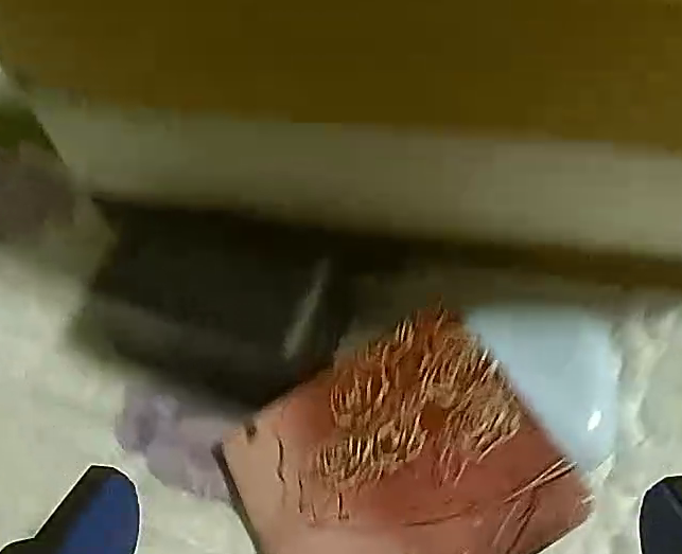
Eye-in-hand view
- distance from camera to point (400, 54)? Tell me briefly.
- Along the camera's viewing axis, point (400, 54) is 11.8 cm out.
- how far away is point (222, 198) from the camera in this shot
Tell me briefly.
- Point (222, 198) has a depth from the camera of 17.1 cm.
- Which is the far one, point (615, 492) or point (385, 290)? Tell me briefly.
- From the camera's viewpoint, the farther of point (615, 492) and point (385, 290) is point (385, 290).
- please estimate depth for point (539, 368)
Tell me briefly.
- The depth of point (539, 368) is 16.7 cm.
